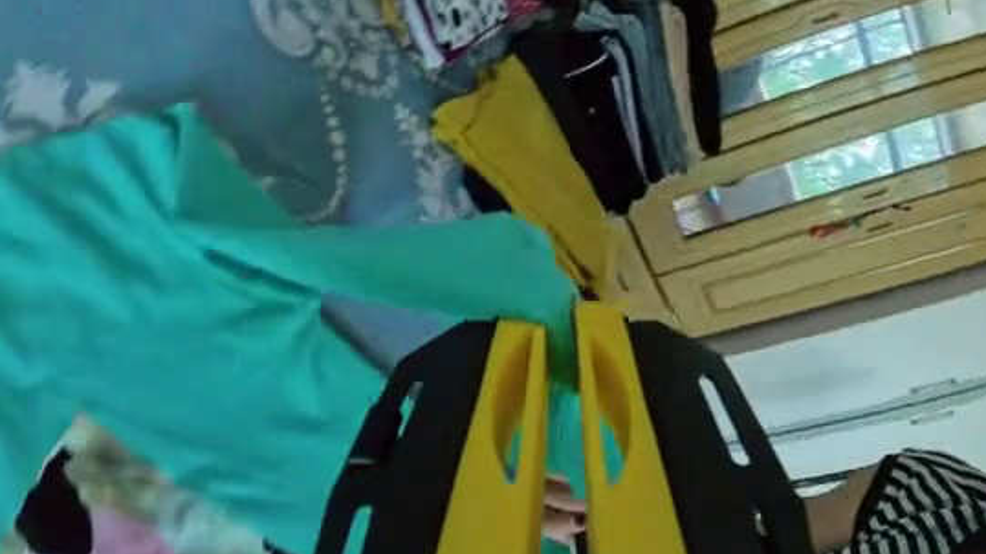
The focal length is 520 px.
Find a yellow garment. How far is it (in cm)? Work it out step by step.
Position in the image: (510, 134)
Edges: (474, 93), (603, 277)
Apparent span = √((603 − 474)² + (277 − 93)²) = 225 px
Actual span ≈ 46.2 cm
Distance = focal length × actual span ÷ apparent span = 520 × 46.2 ÷ 225 = 106.8 cm
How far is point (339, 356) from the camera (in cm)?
57.1
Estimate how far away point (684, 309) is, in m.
2.620
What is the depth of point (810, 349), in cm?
245.1
